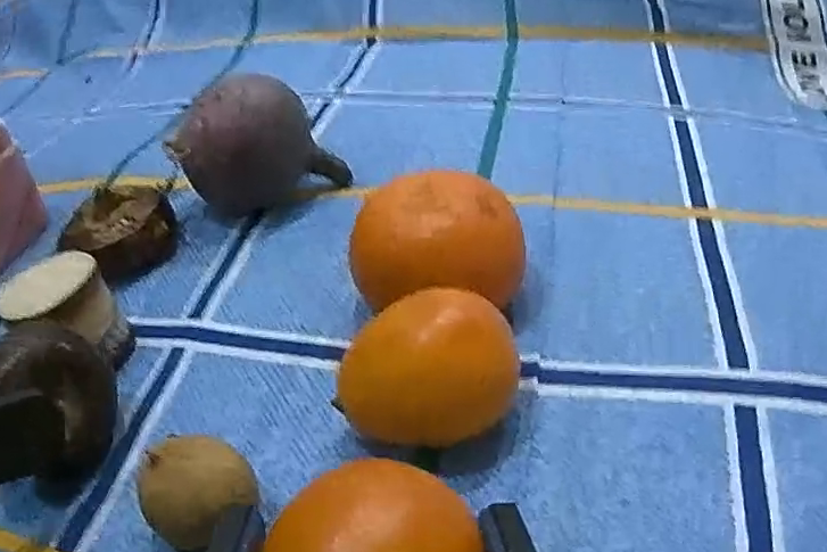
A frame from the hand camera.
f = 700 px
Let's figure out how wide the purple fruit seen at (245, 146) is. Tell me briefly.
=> Somewhere near 4.5 centimetres.
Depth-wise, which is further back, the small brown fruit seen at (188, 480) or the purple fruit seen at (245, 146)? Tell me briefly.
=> The purple fruit is further.
